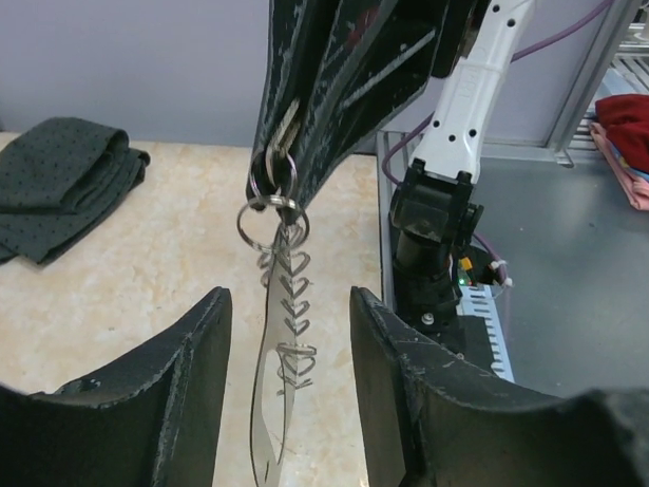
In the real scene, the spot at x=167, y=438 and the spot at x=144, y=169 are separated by 67.0 centimeters, point to point.
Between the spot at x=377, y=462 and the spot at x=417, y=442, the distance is 3.6 centimeters.
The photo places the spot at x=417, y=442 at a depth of 7.2 centimeters.
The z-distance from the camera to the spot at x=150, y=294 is 53.2 centimeters.
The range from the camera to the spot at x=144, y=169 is 67.5 centimeters.
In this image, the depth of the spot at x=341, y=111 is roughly 14.2 centimeters.
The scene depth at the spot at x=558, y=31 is 67.4 centimeters.
